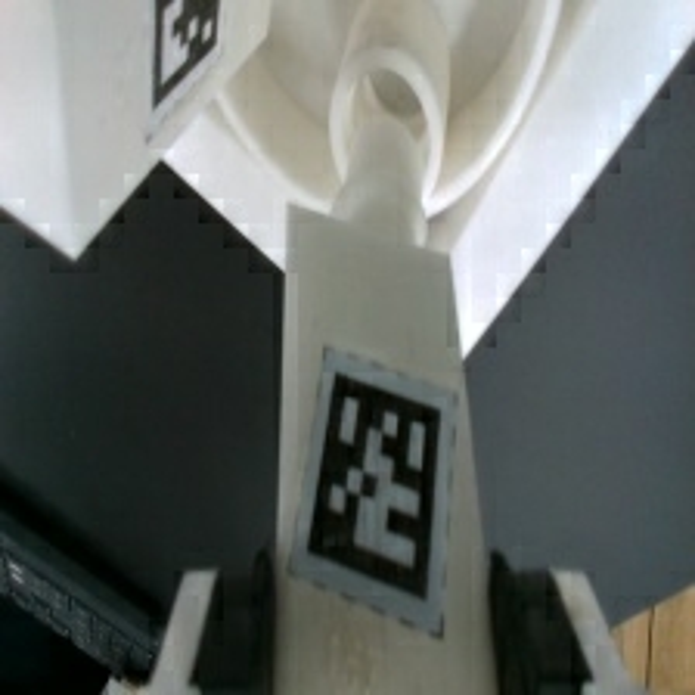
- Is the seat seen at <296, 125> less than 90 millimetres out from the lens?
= No.
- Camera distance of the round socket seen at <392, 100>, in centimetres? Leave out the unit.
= 16.1
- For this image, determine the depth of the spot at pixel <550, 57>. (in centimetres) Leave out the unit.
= 12.4
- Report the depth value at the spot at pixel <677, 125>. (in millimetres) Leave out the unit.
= 148
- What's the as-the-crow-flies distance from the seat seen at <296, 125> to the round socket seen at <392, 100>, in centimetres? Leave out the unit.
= 3.2
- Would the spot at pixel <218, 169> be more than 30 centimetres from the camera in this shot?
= No.
